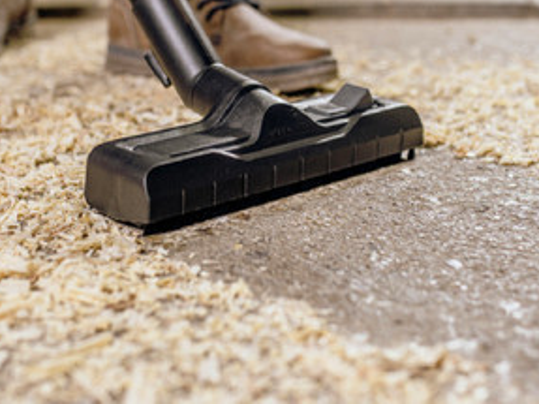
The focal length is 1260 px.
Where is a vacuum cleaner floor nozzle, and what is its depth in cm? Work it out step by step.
Location: (246, 153)
Endpoints: (85, 190), (415, 115)
Size in the image = sqrt((415 - 85)^2 + (190 - 115)^2) = 338 px
Actual size: about 24.1 cm
Depth = focal length * actual size / size in the image = 1260 * 24.1 / 338 = 89.8 cm
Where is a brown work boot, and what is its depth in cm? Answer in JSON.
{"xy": [216, 8], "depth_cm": 123.5}
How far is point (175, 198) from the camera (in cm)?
86.7
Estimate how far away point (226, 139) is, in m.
0.895
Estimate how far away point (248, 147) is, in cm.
89.5
